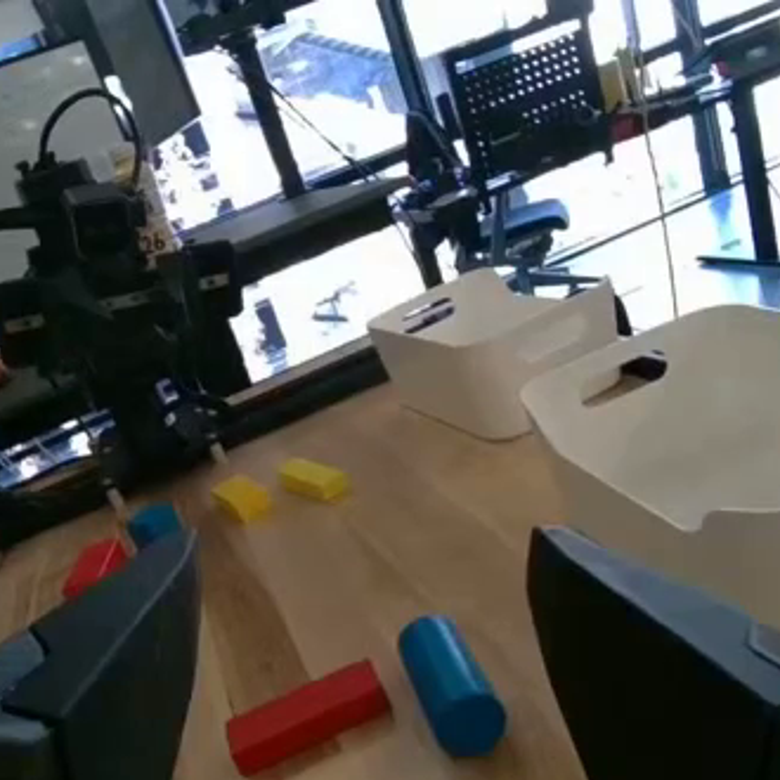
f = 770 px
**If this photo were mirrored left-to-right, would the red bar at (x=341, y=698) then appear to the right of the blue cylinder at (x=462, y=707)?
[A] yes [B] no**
A

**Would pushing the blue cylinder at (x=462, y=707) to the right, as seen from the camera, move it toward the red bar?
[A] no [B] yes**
A

